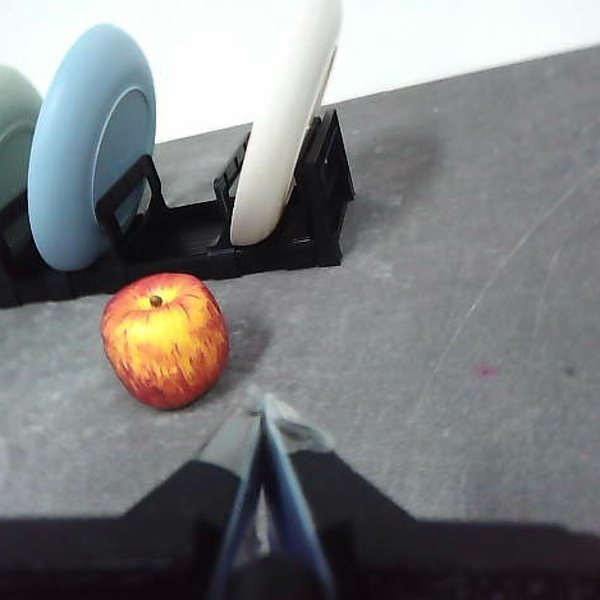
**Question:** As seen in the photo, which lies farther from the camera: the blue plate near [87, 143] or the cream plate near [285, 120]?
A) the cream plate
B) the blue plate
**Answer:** B

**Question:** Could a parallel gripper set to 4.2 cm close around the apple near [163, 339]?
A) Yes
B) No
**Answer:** B

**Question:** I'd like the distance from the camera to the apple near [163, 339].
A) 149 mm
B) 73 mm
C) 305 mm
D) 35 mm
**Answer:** C

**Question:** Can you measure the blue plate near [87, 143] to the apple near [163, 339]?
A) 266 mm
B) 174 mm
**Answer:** B

